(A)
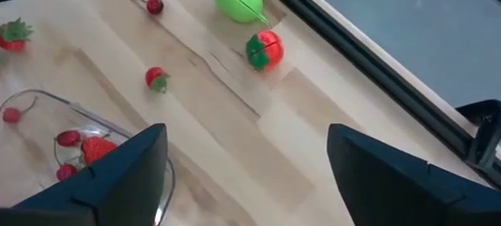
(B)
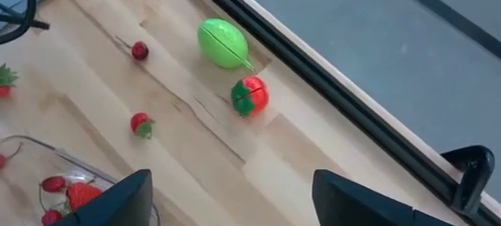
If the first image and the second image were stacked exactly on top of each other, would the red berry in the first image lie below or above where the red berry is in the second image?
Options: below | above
above
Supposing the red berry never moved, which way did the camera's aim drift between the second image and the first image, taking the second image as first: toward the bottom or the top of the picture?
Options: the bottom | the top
the bottom
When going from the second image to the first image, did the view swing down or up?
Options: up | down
down
